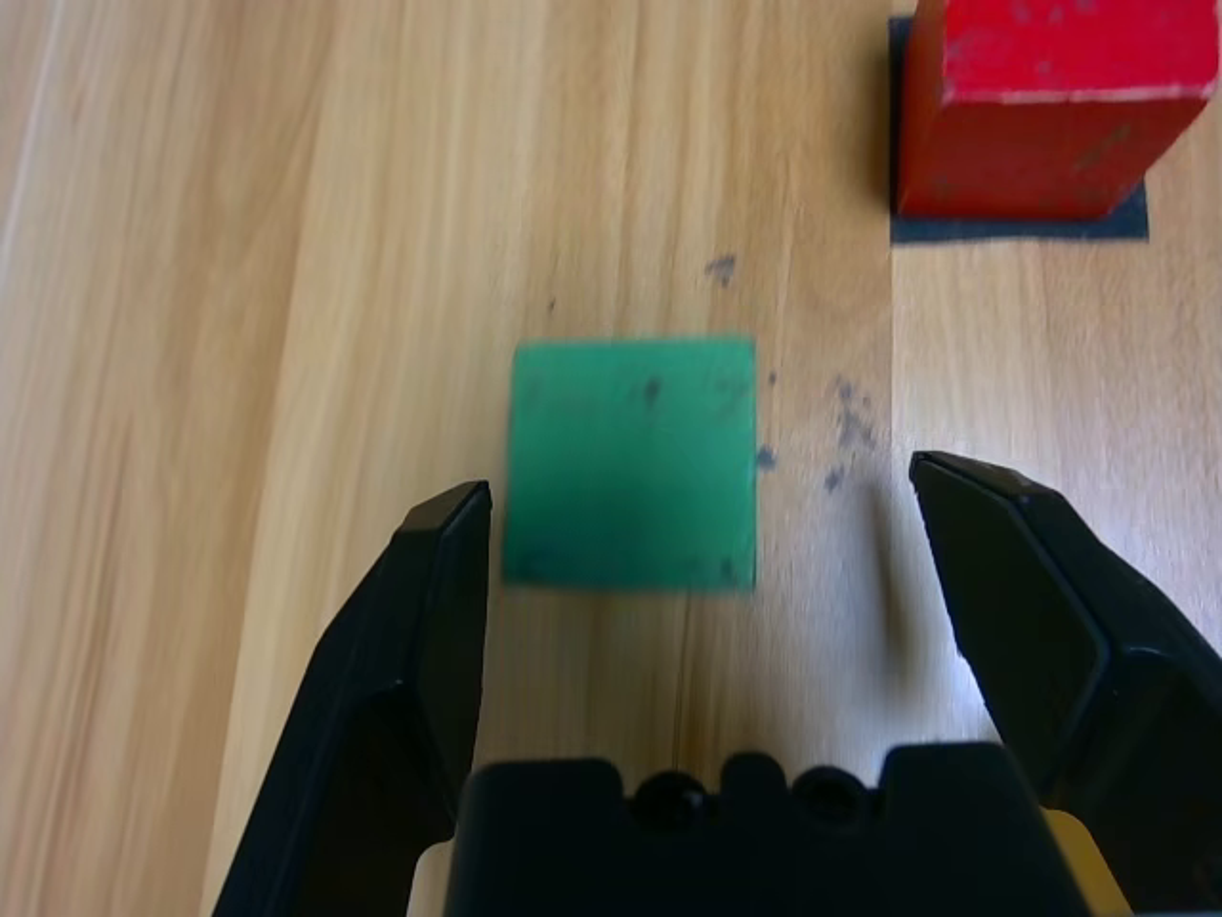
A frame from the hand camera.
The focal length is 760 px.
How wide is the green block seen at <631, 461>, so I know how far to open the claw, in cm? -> Roughly 5.1 centimeters.
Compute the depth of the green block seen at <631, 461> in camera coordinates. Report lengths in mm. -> Depth: 151 millimeters.
